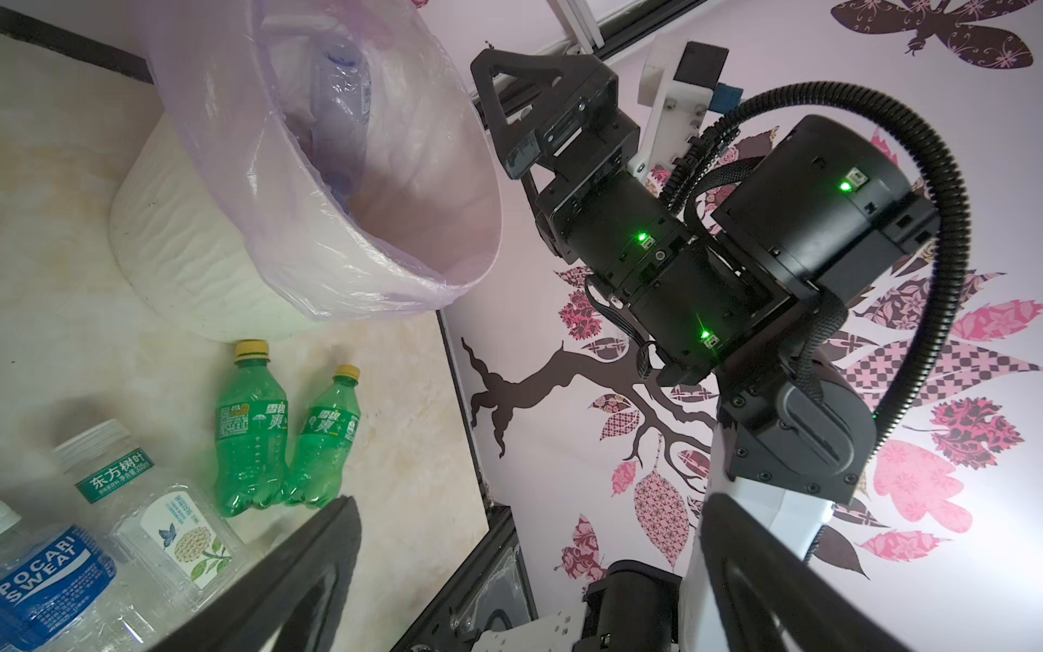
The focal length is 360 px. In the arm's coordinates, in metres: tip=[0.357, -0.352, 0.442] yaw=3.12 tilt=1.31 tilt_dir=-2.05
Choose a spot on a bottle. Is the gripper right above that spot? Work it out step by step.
Bottle: at (331, 424)
Spot straight below the gripper: (38, 556)
Offset right in the image ≈ 0.161 m
Offset up in the image ≈ 0.125 m
Image right, in the arm's axes = (cos(yaw), sin(yaw)) = (cos(3.12), sin(3.12)) = (-1.000, 0.022)
Image up, in the arm's axes = (-sin(yaw), cos(yaw)) = (-0.022, -1.000)
Move = offset right * image right + offset up * image up = 0.161 * (-1.000, 0.022) + 0.125 * (-0.022, -1.000) = (-0.164, -0.121) m
Goal = tip + move = (0.357, -0.352) + (-0.164, -0.121) = (0.193, -0.473) m
Length of the move = sqrt((-0.164)^2 + (-0.121)^2) = 0.204 m
Lined up (within 0.02 m)? 0.204 >= 0.02, so no
